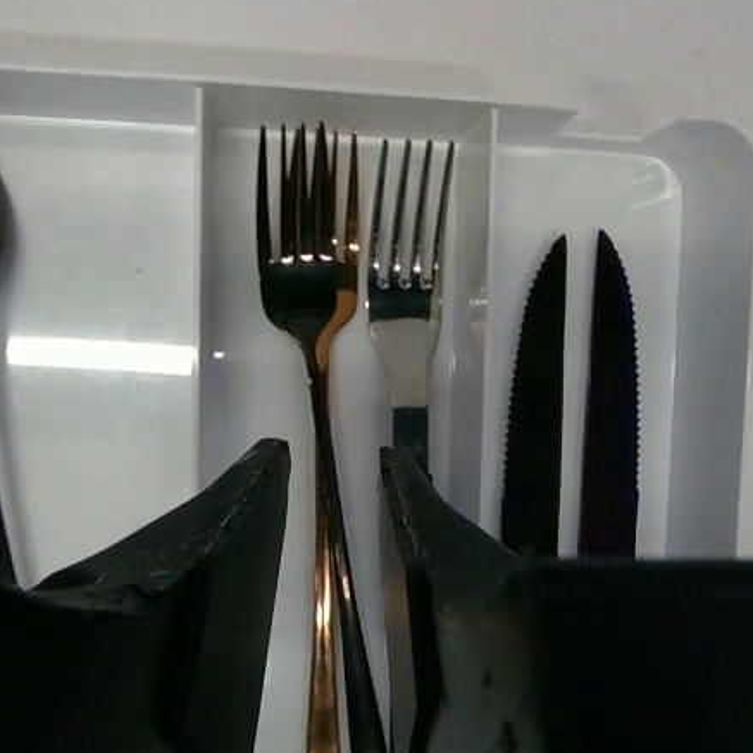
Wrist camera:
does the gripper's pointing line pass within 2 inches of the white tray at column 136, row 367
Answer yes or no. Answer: No.
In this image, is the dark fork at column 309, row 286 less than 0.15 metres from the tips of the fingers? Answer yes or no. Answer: Yes.
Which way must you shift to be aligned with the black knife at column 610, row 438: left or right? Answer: Hmm, right.
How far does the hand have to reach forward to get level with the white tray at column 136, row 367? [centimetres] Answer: Something like 5.1 centimetres.
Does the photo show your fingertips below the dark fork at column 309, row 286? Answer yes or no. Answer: Yes.
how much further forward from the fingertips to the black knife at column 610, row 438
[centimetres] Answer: 4.7 centimetres.
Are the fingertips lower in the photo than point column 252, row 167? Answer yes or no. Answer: Yes.
